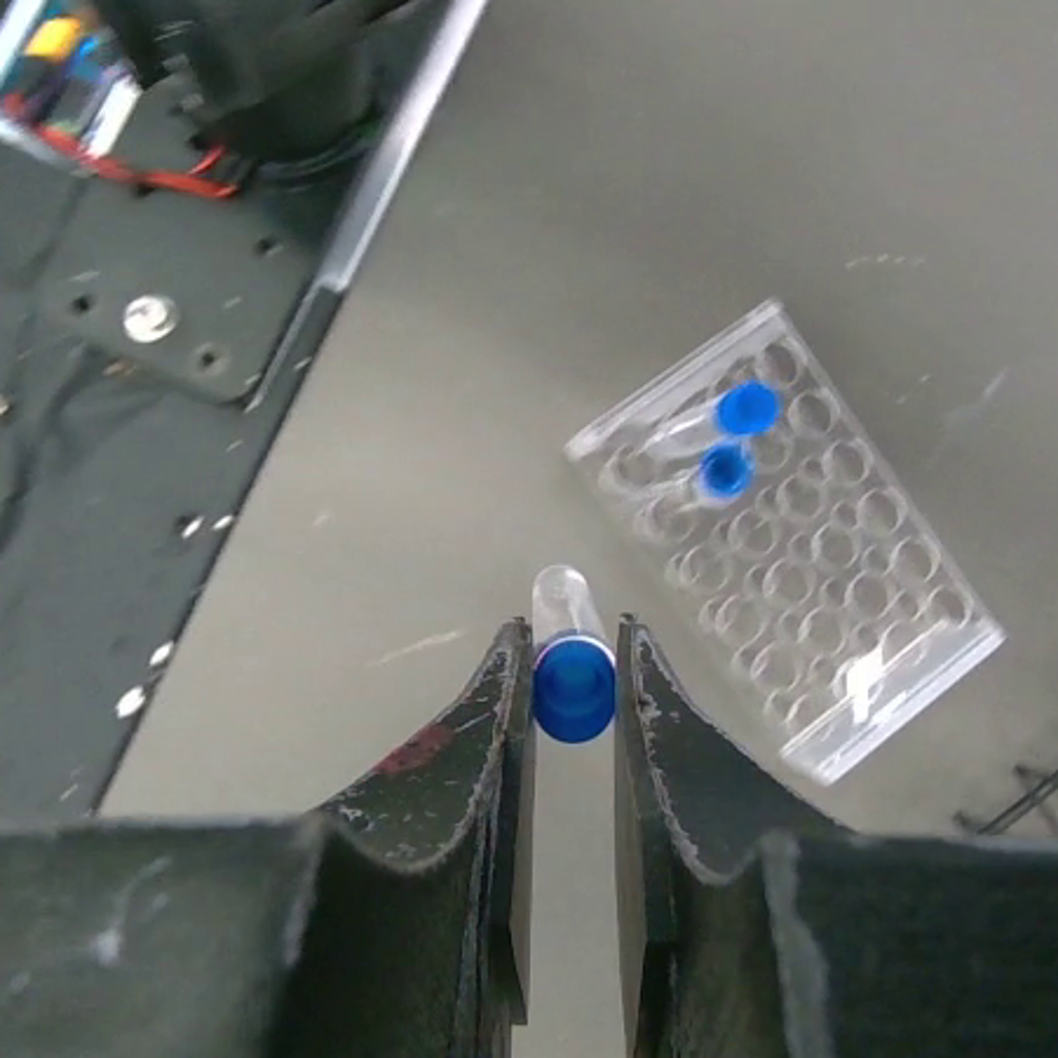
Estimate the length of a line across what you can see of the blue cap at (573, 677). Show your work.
Physical span ≈ 1.5 cm
Opposite edges: (573, 636), (573, 742)
Apparent span = 742 - 636 = 106 px
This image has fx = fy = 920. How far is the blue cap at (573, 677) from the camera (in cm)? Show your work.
Depth = focal length × physical span / apparent span = 920 × 1.5 / 106 = 13.0 cm
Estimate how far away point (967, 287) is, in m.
0.34
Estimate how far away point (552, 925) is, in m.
0.30
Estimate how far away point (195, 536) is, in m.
0.29
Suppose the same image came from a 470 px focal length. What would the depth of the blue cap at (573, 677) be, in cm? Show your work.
Depth = focal length × physical span / apparent span = 470 × 1.5 / 106 = 6.7 cm
